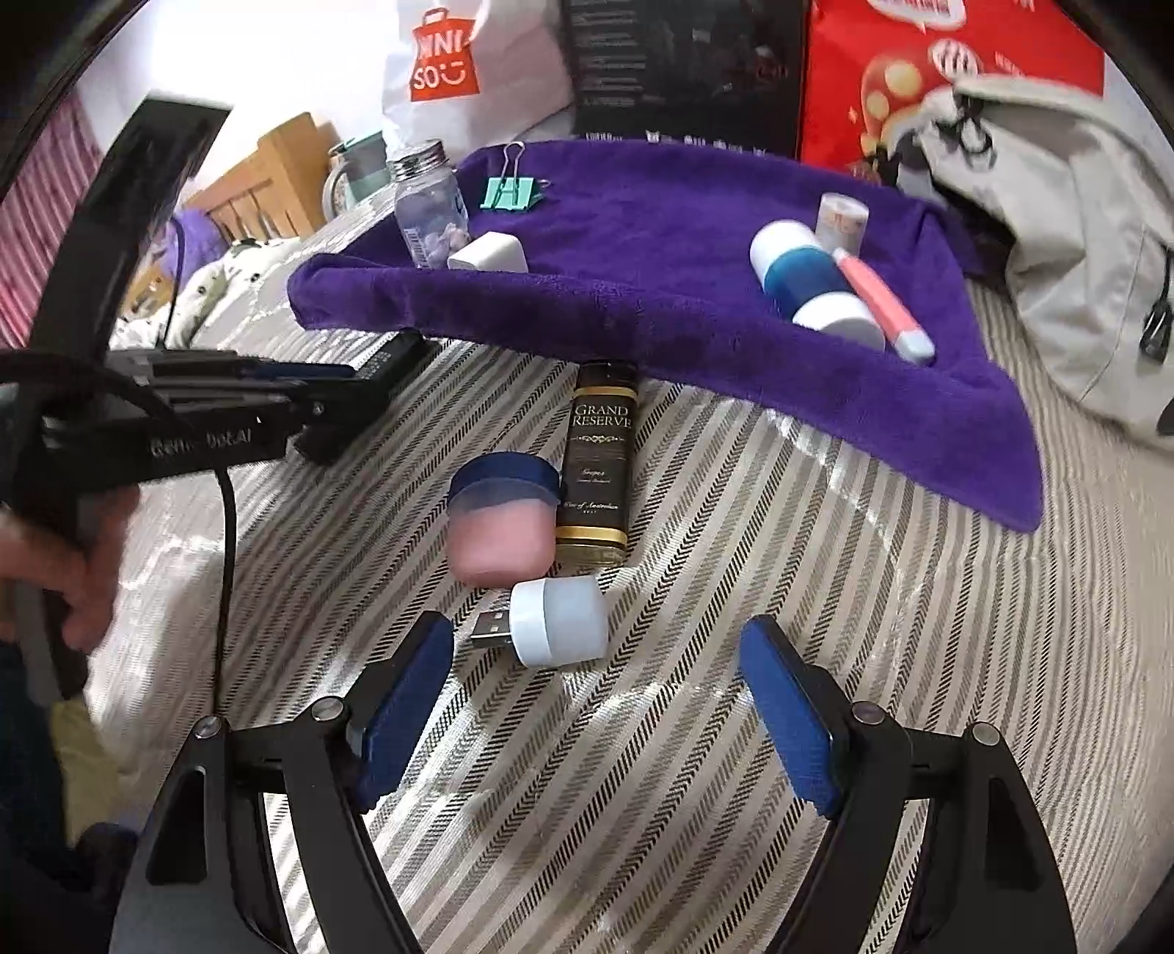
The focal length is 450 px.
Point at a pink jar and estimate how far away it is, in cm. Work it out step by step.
Location: (503, 498)
Opposite edges: (503, 452), (503, 587)
Size in the image = 587 − 452 = 135 px
Real size ≈ 3.9 cm
Depth = focal length × real size ÷ size in the image = 450 × 3.9 ÷ 135 = 13.0 cm
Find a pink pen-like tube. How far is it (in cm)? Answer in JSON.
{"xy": [907, 336], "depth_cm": 15.2}
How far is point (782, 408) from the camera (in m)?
0.15
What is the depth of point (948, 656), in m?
0.10
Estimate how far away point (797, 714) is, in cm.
7.6
